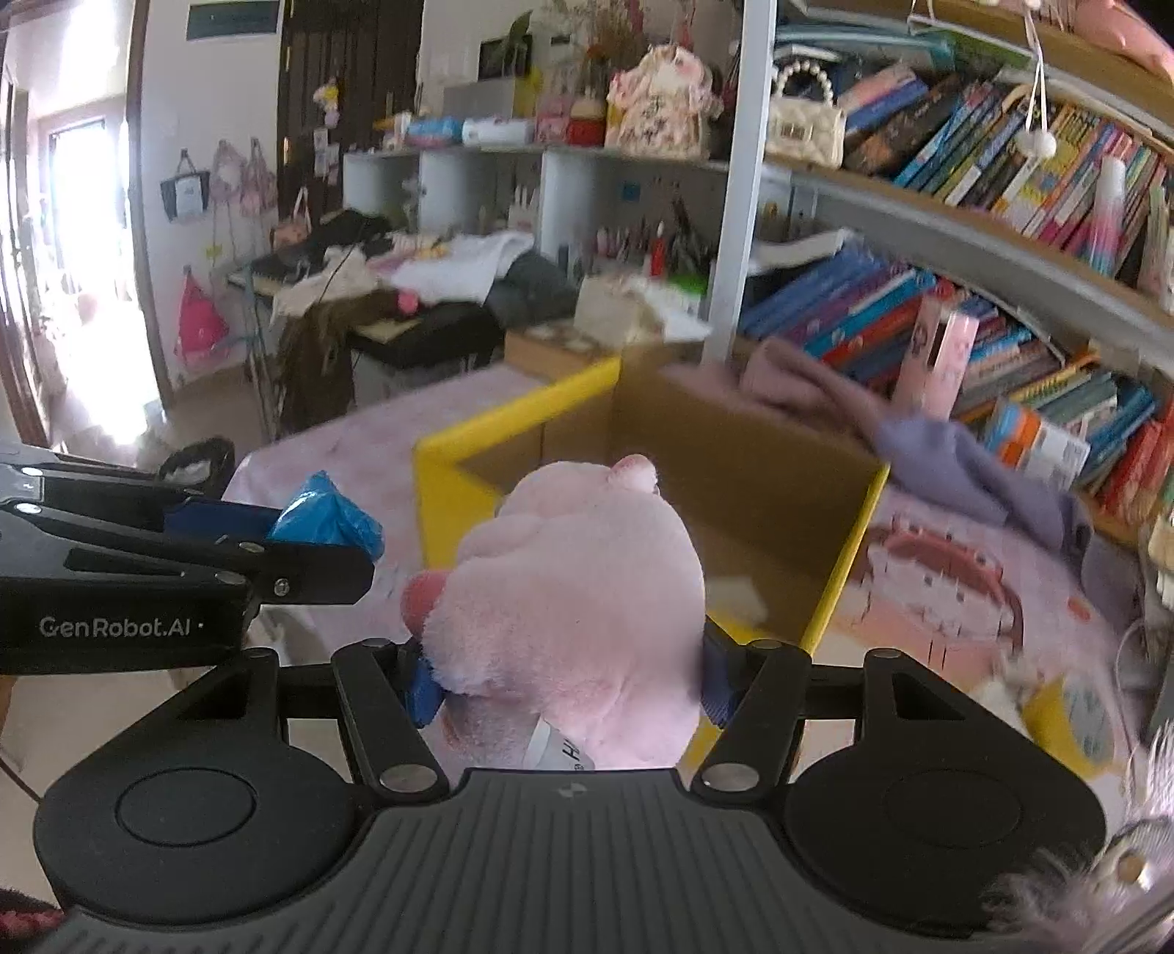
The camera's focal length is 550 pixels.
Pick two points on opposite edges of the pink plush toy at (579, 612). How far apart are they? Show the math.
Physical size ≈ 6.4 cm
Edges: (405, 612), (705, 612)
Size in pixels = 705 − 405 = 300 px
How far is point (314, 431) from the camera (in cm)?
53.9
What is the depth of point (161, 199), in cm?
162.0
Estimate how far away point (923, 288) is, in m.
0.578
